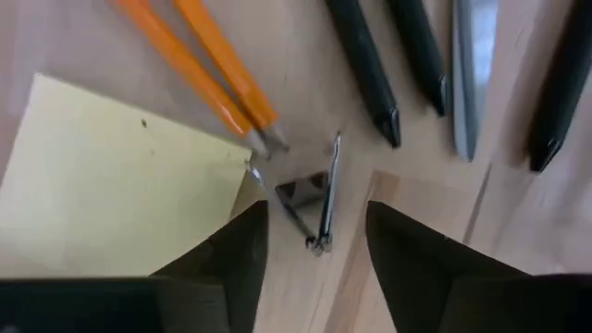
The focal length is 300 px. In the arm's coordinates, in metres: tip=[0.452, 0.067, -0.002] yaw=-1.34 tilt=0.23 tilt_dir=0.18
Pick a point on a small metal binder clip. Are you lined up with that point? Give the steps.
Small metal binder clip: at (310, 208)
Spot straight below the gripper: (323, 213)
Gap right in the picture ≈ -0.005 m
Gap up in the picture ≈ 0.002 m
Picture right, in the arm's axes = (cos(yaw), sin(yaw)) = (cos(-1.34), sin(-1.34)) = (0.229, -0.973)
Picture up, in the arm's axes = (-sin(yaw), cos(yaw)) = (0.973, 0.229)
Move = gap right × picture right + gap up × picture up = -0.005 × (0.229, -0.973) + 0.002 × (0.973, 0.229) = (0.001, 0.005) m
New position = tip + move = (0.452, 0.067) + (0.001, 0.005) = (0.453, 0.072) m
Distance to move = √(0.001² + 0.005²) = 0.005 m
Lined up (within 0.02 m)? 0.005 < 0.02, so yes
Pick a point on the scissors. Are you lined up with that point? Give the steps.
Scissors: at (466, 79)
Spot straight below the gripper: (323, 213)
Gap right in the picture ≈ 0.051 m
Gap up in the picture ≈ 0.050 m
Picture right, in the arm's axes = (cos(yaw), sin(yaw)) = (cos(-1.34), sin(-1.34)) = (0.229, -0.973)
Picture up, in the arm's axes = (-sin(yaw), cos(yaw)) = (0.973, 0.229)
Move = gap right × picture right + gap up × picture up = 0.051 × (0.229, -0.973) + 0.050 × (0.973, 0.229) = (0.060, -0.038) m
New position = tip + move = (0.452, 0.067) + (0.060, -0.038) = (0.512, 0.029) m
Distance to move = √(0.060² + (-0.038)²) = 0.071 m
Lined up (within 0.02 m)? 0.071 ≥ 0.02, so no
